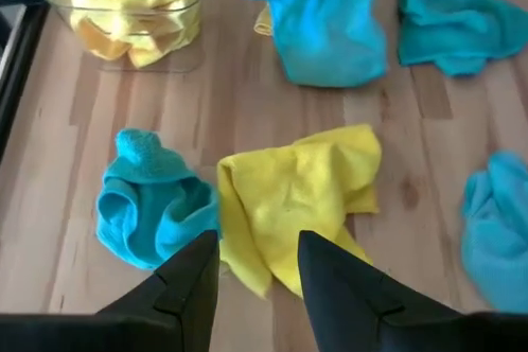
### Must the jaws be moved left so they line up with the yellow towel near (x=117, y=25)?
yep

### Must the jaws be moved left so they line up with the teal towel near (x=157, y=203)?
yep

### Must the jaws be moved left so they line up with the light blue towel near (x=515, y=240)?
nope

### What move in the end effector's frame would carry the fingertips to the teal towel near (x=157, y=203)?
8.0 centimeters left, 6.6 centimeters down and 19.9 centimeters forward

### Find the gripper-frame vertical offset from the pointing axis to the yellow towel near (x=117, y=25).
9.5 centimeters up

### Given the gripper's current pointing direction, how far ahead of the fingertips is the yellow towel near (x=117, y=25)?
30.9 centimeters

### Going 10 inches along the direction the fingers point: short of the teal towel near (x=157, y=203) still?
nope

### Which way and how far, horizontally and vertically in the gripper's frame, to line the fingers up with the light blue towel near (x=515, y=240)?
25.9 centimeters right and 10.0 centimeters down

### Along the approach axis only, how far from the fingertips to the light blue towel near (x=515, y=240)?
19.1 centimeters

